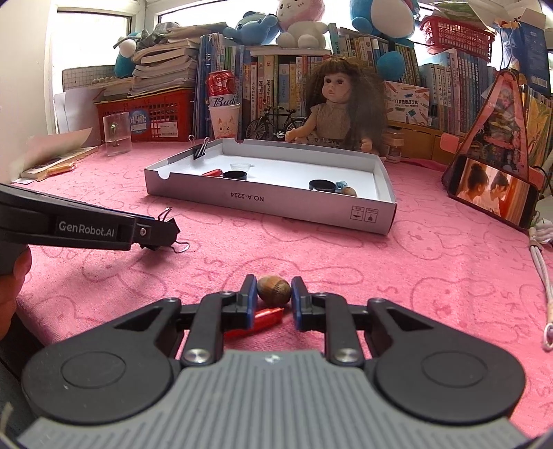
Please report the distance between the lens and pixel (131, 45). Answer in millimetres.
It's about 572 millimetres away.
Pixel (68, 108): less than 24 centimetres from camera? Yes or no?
no
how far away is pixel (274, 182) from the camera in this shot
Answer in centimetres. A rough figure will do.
The depth is 36 centimetres.
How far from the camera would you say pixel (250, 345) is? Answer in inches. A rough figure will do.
Its depth is about 5 inches.
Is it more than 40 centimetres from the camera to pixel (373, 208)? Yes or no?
no
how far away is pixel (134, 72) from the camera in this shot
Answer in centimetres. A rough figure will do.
I'd estimate 58 centimetres.
